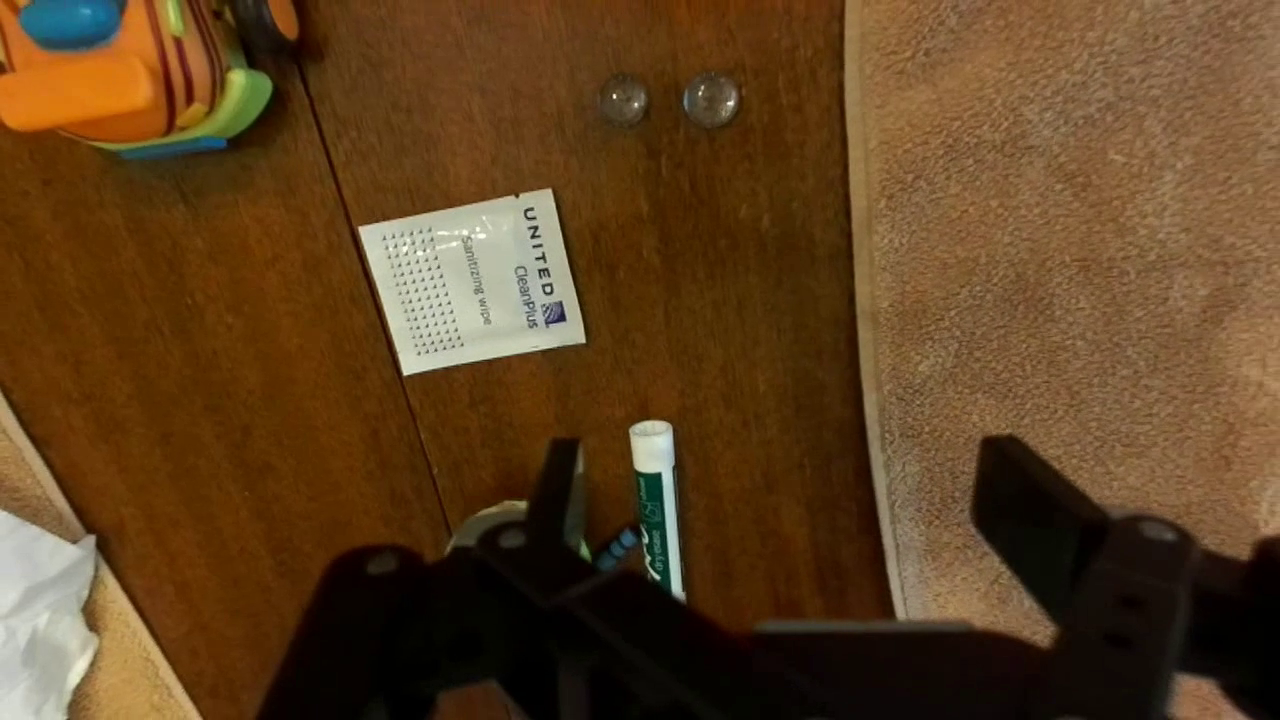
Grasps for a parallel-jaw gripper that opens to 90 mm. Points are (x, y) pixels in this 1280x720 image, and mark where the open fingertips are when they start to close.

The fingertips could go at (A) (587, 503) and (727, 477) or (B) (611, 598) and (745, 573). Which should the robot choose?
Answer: A

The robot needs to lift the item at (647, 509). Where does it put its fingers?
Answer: [[614, 500], [700, 493]]

